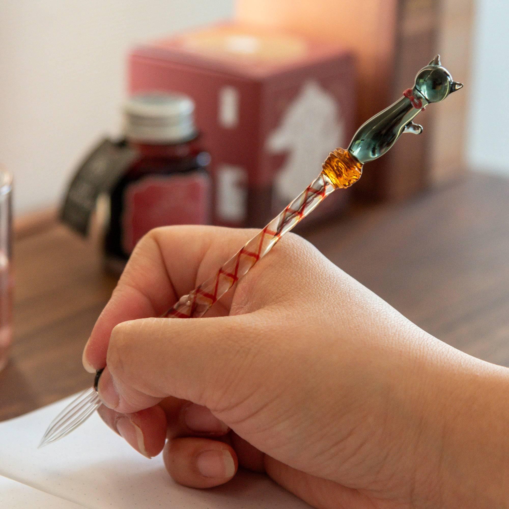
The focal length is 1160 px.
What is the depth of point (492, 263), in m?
0.55
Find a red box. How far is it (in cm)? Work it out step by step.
Location: (256, 111)
Edge pixels: (177, 36), (346, 196)
Apparent size = sqrt((346 - 177)**2 + (196 - 36)**2) = 233 px
True size ~ 11.6 cm
Depth = focal length * true size / apparent size = 1160 * 11.6 / 233 = 57.8 cm
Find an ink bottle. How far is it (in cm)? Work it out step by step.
Location: (157, 174)
Edge pixels: (118, 273), (179, 94)
Apparent size = sqrt((179 - 118)**2 + (273 - 94)**2) = 189 px
True size ~ 8.5 cm
Depth = focal length * true size / apparent size = 1160 * 8.5 / 189 = 52.2 cm
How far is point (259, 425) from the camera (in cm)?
33.6
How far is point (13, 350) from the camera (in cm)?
47.1
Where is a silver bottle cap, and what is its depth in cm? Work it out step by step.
Location: (159, 118)
Edge pixels: (124, 117), (193, 118)
Apparent size = sqrt((193 - 124)**2 + (118 - 117)**2) = 69 px
True size ~ 3.1 cm
Depth = focal length * true size / apparent size = 1160 * 3.1 / 69 = 52.1 cm
